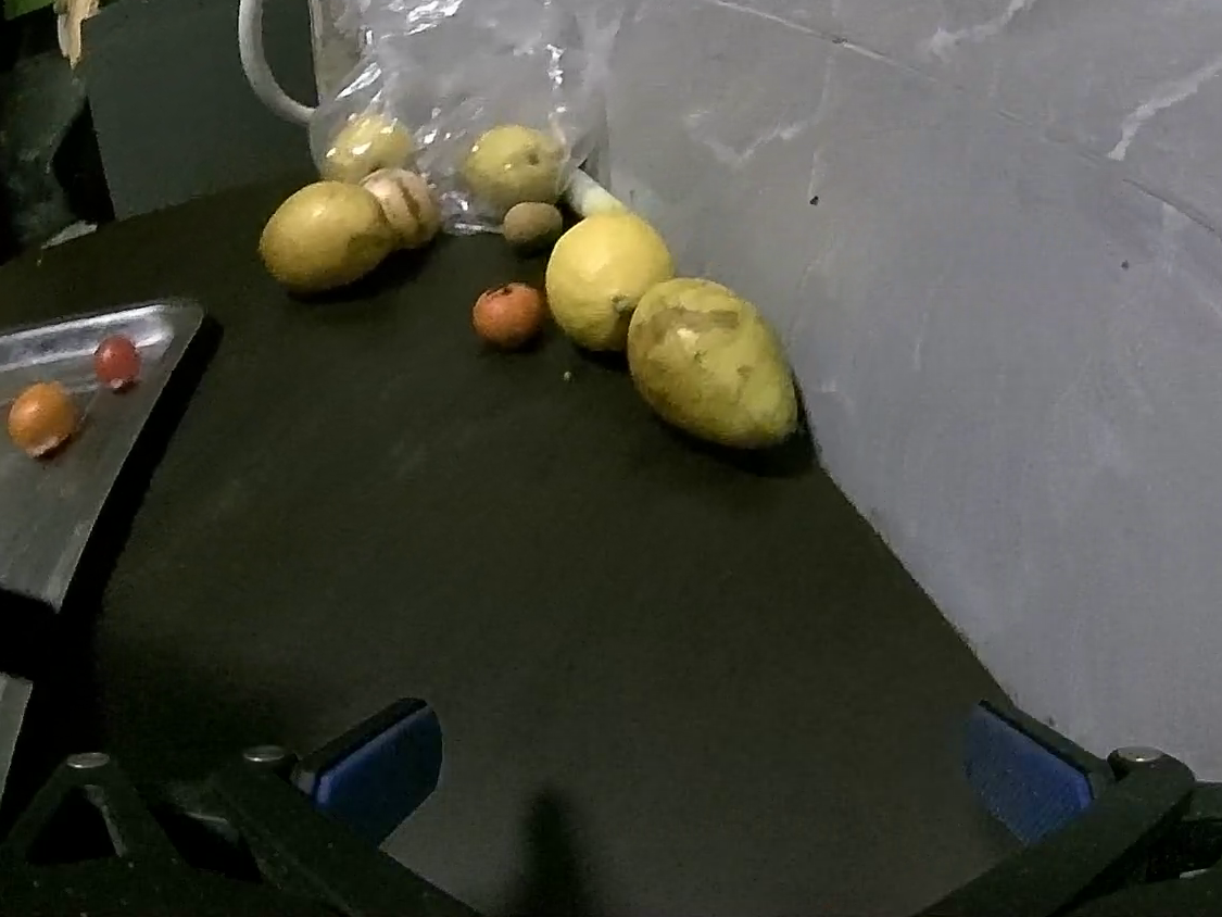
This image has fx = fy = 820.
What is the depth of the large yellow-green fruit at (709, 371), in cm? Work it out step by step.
True size: about 6.4 cm
Edge pixels: (674, 278), (739, 447)
Size in the image = sqrt((739 - 674)^2 + (447 - 278)^2) = 181 px
Distance from the camera = focal length * true size / size in the image = 820 * 6.4 / 181 = 29.0 cm
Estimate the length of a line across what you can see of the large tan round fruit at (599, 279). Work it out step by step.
True size: about 5.5 cm
Edge pixels: (565, 332), (641, 218)
Size in the image = sqrt((641 - 565)^2 + (332 - 218)^2) = 137 px
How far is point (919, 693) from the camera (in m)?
0.224
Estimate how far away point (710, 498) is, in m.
0.277
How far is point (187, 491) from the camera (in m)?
0.260
